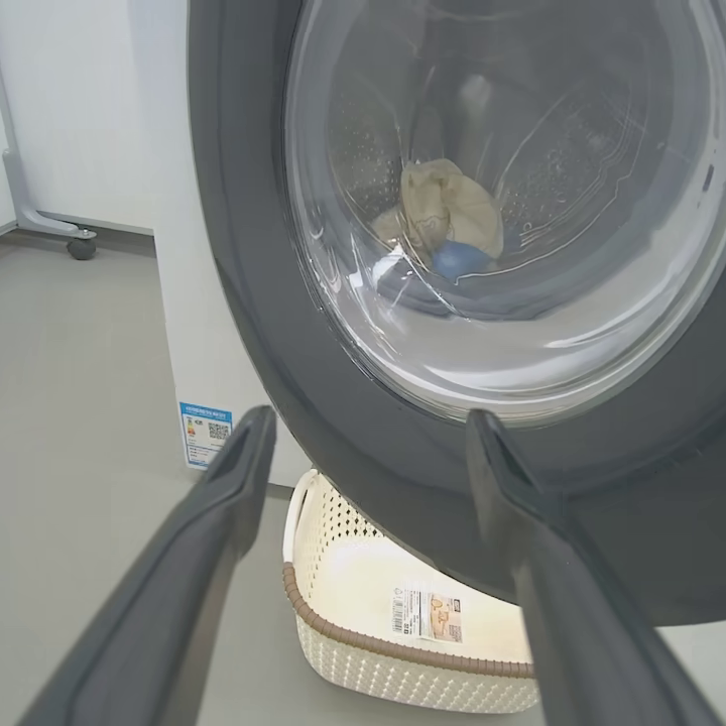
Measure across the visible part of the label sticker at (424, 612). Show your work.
Real size ≈ 7.7 cm
Edge pixels: (391, 607), (460, 619)
Size in pixels = √((460 − 391)² + (619 − 607)²) = 70 px
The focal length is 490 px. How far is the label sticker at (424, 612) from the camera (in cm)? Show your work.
Distance = focal length × real size / size in pixels = 490 × 7.7 / 70 = 53.9 cm
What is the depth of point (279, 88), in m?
0.37
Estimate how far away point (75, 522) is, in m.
0.59
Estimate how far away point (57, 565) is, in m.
0.55
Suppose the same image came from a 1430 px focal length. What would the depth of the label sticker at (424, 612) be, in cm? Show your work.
Distance = focal length × real size / size in pixels = 1430 × 7.7 / 70 = 157.3 cm
